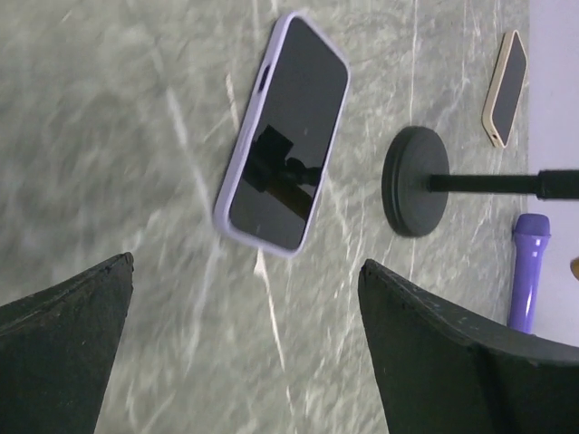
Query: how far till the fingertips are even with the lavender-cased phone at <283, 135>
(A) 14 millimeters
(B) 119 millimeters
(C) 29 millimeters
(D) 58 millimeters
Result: B
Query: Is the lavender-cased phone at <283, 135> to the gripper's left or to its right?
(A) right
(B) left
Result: A
